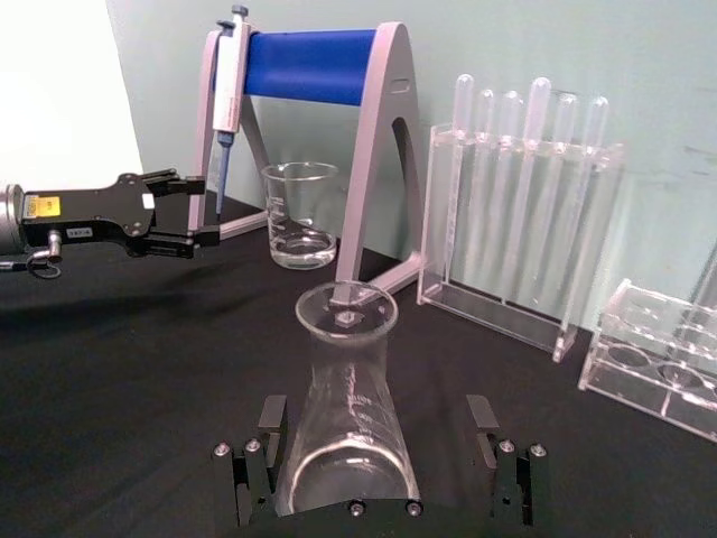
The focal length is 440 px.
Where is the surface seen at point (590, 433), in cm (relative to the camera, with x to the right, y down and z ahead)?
(17.2, 12.0, 31.9)

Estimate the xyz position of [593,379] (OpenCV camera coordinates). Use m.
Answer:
(0.198, 0.092, 0.365)

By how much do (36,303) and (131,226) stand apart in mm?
209

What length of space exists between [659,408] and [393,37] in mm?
370

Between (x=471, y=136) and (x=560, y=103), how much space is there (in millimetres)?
83

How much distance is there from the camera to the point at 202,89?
551mm

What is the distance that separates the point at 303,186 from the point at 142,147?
2.321 ft

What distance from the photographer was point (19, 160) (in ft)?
2.956

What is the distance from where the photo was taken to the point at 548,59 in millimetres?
387

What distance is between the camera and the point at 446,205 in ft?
1.468

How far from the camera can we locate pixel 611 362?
35.6cm

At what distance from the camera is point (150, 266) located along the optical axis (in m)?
0.559

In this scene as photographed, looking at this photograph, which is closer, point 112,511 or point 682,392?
point 112,511

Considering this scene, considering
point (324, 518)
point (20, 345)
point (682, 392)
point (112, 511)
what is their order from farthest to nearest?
point (20, 345) → point (682, 392) → point (112, 511) → point (324, 518)

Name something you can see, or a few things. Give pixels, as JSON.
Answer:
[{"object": "flask", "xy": [348, 426]}]

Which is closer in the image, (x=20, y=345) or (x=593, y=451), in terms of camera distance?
(x=593, y=451)

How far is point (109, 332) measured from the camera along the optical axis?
42.9 centimetres

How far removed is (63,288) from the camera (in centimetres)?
50.3
